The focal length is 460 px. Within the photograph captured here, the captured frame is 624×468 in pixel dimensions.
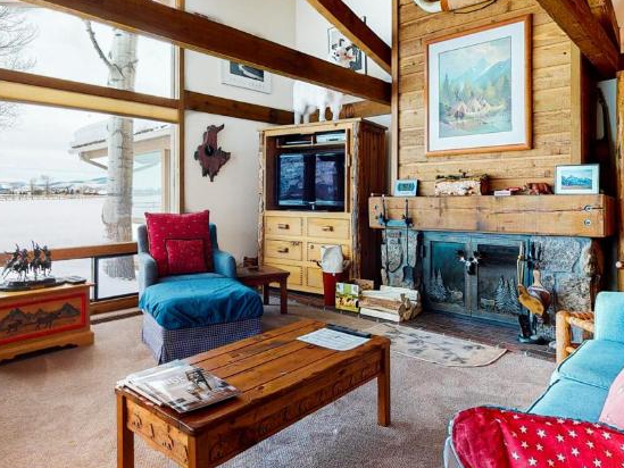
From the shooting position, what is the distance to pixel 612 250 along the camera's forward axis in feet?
12.4

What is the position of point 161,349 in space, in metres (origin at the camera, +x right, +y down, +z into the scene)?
(-0.96, 0.72, 2.97)

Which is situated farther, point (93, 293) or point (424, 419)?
point (93, 293)

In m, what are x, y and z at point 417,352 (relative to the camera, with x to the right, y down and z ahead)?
(0.74, 0.82, 3.37)

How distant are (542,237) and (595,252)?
362 millimetres

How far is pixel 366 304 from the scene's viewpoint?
4367 millimetres

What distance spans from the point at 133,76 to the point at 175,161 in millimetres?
949

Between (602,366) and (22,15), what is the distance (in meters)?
4.74

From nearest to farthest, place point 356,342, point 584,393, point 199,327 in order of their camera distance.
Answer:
1. point 584,393
2. point 356,342
3. point 199,327

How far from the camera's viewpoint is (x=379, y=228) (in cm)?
483

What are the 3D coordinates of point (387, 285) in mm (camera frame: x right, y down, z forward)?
(730, 483, 4583)

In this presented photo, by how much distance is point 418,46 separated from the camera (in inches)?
175

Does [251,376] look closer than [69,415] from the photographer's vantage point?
Yes

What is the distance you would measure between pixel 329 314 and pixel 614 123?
293 centimetres

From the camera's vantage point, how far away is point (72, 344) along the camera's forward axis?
3334 millimetres

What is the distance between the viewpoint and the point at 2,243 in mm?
3805

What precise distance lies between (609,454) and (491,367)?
2.72 metres

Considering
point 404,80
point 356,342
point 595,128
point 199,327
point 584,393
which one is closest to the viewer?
point 584,393

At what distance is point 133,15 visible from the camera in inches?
107

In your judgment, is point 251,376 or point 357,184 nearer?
point 251,376

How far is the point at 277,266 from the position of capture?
5262mm

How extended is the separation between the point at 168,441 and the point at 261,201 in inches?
152

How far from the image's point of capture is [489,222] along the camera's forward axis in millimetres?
3880
